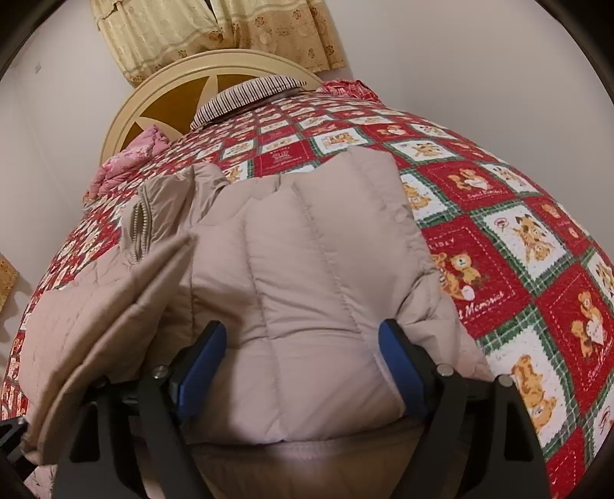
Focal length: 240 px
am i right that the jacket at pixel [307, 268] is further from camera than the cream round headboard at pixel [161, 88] No.
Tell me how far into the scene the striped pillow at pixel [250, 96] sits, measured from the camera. Looks like 968 mm.
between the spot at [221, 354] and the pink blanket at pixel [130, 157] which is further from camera The pink blanket at pixel [130, 157] is further away.
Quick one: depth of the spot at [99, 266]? Maybe 244 mm.
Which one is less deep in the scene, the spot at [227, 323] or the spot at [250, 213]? The nearer one is the spot at [227, 323].
